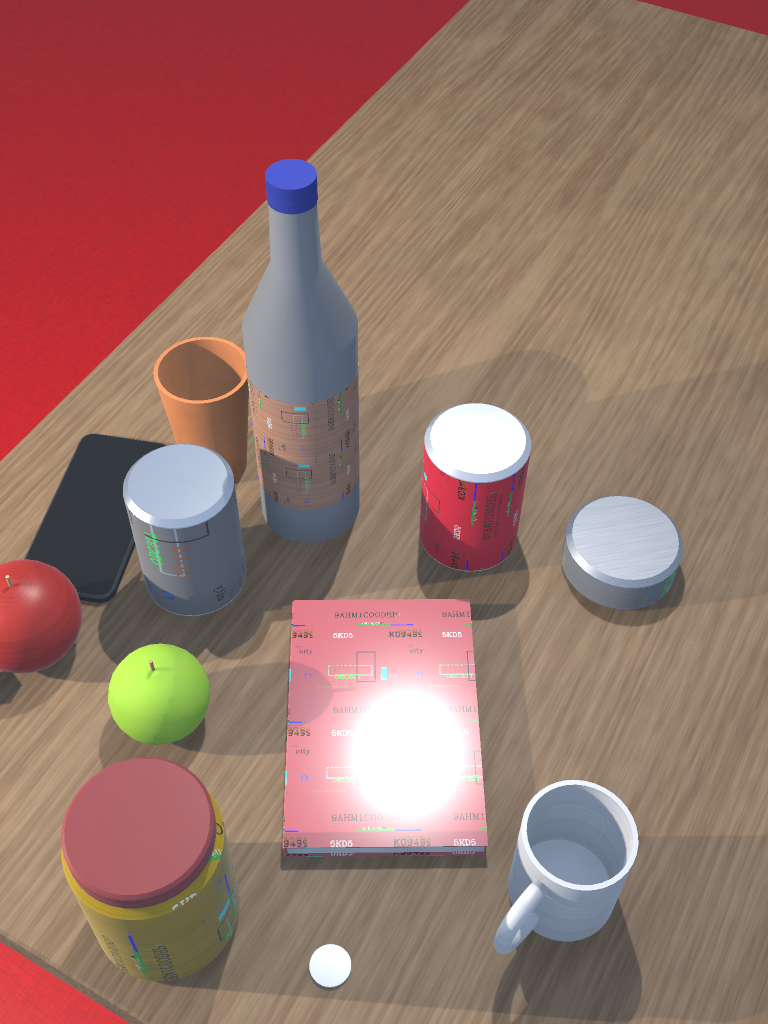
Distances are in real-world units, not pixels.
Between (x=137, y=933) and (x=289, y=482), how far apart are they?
1.093ft

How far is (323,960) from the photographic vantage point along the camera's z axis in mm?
692

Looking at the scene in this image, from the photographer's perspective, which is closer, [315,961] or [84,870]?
[84,870]

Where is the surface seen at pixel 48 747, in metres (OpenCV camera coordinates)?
(-0.223, 0.156, 0.780)

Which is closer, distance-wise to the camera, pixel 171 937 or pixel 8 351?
pixel 171 937

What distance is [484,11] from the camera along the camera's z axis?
139.2 centimetres

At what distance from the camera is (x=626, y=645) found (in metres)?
0.835

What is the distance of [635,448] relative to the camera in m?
0.954

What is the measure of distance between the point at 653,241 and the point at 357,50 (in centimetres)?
166.8

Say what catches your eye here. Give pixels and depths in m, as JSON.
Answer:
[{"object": "mug", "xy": [574, 852], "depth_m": 0.733}, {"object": "can", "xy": [473, 485], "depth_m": 0.793}]

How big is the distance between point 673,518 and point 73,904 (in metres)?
0.513

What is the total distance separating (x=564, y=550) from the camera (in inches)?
33.92

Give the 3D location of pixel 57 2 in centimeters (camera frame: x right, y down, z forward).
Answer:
(-74.9, -116.9, 269.3)

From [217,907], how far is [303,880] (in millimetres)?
87

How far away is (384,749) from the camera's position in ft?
2.511

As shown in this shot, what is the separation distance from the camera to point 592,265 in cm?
109.9

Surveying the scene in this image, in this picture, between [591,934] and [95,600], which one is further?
[95,600]

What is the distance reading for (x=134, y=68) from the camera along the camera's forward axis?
8.269 ft
